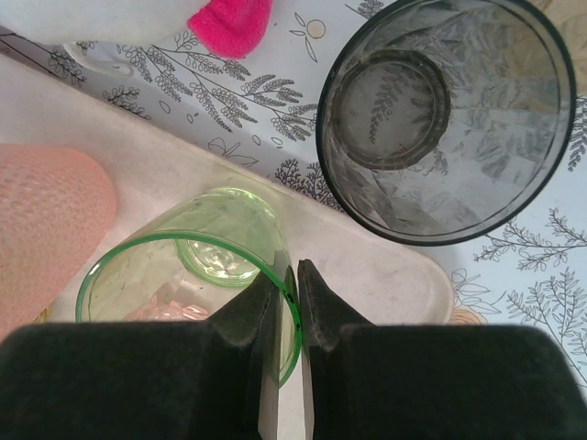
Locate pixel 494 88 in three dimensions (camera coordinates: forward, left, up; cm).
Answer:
(12.6, -7.0, 4.6)

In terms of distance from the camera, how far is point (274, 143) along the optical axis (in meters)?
0.18

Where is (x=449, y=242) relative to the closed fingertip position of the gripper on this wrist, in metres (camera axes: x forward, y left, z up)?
(-0.035, -0.051, 0.012)

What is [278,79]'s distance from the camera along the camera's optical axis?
0.17 m

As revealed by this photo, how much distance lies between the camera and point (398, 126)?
178 mm

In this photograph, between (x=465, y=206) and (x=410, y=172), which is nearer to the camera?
(x=465, y=206)

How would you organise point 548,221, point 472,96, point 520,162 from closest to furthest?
1. point 520,162
2. point 472,96
3. point 548,221

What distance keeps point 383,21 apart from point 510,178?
64 mm

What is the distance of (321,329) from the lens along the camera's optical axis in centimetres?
7.8

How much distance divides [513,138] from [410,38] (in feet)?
0.19

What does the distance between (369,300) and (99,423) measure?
0.626 feet

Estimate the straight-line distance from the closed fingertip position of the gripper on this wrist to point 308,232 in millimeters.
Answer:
47

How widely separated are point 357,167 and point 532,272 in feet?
0.40

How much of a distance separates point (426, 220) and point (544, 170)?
0.123 feet

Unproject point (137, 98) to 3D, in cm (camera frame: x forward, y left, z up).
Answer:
(17.6, 7.8, 5.9)

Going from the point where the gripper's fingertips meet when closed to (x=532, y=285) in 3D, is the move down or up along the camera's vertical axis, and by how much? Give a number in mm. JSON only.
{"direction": "down", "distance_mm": 20}

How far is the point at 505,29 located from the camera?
101 mm

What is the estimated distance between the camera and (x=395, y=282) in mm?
205

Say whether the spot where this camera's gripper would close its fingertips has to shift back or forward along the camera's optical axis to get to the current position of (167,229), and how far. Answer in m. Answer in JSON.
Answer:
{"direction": "back", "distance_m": 0.034}

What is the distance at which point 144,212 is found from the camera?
194mm

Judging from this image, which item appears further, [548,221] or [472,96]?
[548,221]

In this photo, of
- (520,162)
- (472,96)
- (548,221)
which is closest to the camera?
(520,162)

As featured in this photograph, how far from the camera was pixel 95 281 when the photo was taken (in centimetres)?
12.1

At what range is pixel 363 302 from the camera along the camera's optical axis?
209 millimetres

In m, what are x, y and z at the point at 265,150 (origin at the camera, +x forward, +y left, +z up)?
(0.184, 0.015, 0.034)

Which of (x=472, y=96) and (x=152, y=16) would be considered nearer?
(x=152, y=16)

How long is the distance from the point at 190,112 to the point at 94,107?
0.04 meters
